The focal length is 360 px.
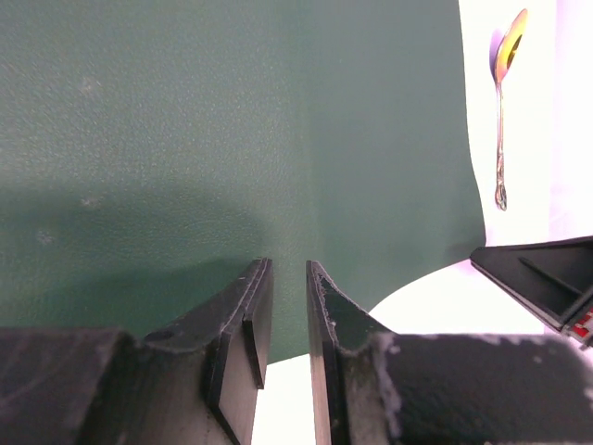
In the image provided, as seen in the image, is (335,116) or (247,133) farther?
(335,116)

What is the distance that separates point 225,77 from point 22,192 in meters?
0.10

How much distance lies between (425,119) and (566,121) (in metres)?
0.43

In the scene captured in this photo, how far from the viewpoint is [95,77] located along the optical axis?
0.458 ft

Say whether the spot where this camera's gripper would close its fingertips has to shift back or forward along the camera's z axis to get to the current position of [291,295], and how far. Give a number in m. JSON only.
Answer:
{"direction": "forward", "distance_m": 0.052}

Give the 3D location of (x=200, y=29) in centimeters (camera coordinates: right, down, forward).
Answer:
(-4.6, -9.0, 16.4)

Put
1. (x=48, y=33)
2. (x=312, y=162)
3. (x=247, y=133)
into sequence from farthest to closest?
(x=312, y=162) > (x=247, y=133) > (x=48, y=33)

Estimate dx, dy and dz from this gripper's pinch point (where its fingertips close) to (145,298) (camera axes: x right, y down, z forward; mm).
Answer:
(-63, 15, 5)

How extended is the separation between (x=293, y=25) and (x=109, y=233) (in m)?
0.14

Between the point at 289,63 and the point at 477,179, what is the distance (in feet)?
0.81

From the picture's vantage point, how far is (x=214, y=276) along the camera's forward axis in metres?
0.17

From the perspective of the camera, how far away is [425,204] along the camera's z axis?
28.2cm

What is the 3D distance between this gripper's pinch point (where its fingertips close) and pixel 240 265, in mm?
42

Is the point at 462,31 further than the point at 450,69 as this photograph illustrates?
Yes

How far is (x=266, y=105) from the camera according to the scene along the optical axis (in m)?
0.19

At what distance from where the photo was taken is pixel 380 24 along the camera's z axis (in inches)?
9.48

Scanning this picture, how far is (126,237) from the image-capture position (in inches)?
5.86

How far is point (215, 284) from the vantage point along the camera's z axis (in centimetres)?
17.4

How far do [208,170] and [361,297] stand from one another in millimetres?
133

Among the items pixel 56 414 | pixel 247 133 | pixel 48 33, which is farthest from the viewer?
pixel 247 133

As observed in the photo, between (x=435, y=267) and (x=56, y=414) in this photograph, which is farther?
(x=435, y=267)

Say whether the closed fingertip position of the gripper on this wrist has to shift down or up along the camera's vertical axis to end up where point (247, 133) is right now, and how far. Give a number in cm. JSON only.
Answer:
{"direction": "up", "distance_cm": 6.3}

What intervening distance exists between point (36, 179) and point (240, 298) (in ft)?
0.31

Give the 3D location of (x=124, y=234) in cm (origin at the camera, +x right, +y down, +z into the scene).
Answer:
(-7.3, 0.3, 14.8)

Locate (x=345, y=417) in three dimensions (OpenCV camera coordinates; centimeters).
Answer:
(0.6, 2.7, 5.1)

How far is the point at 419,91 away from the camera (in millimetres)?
271

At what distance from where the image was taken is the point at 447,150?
0.30m
